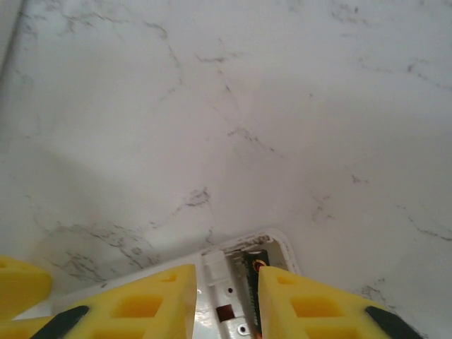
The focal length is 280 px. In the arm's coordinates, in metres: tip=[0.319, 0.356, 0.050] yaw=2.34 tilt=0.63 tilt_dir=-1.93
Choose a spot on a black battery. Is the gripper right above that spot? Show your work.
Black battery: pixel (255, 259)
Going straight down, the gripper lands at: (245, 265)
Error right in the image ≈ 0.004 m
Error up in the image ≈ 0.003 m
Image right, in the arm's axes = (cos(yaw), sin(yaw)) = (cos(2.34), sin(2.34)) = (-0.696, 0.718)
Image up, in the arm's axes = (-sin(yaw), cos(yaw)) = (-0.718, -0.696)
Move = error right × image right + error up × image up = 0.004 × (-0.696, 0.718) + 0.003 × (-0.718, -0.696) = (-0.005, 0.001) m
Goal = tip + move = (0.319, 0.356) + (-0.005, 0.001) = (0.314, 0.357) m
Length of the move = √((-0.005)² + 0.001²) = 0.005 m
Lined up (within 0.02 m)? 0.005 < 0.02, so yes
